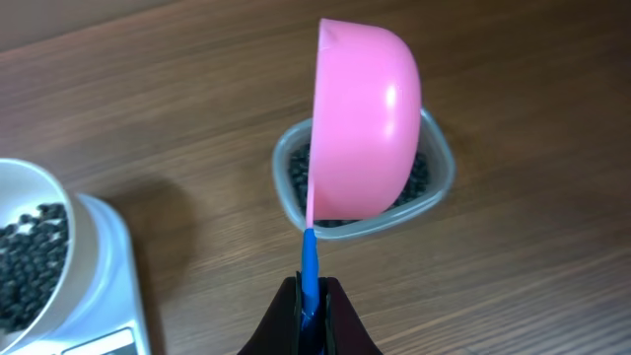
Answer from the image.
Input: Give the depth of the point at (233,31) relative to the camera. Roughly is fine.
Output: 44 cm.
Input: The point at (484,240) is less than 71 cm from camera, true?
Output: Yes.
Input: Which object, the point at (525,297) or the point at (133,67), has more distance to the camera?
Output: The point at (133,67).
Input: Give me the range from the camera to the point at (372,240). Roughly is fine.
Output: 34 cm.
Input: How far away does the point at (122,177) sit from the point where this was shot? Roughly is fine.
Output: 38 cm.
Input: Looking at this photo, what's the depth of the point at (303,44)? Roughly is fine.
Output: 43 cm.
